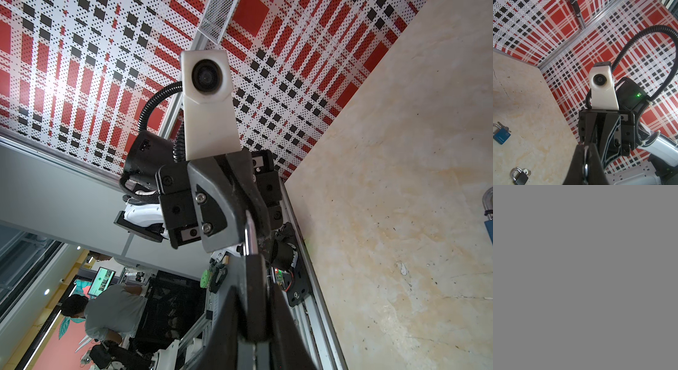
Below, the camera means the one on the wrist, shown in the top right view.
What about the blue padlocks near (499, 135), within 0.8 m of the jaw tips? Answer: Yes
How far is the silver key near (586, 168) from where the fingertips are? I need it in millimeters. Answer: 27 mm
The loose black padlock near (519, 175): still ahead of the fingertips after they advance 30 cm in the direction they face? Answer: No
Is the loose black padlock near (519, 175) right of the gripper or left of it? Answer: Left
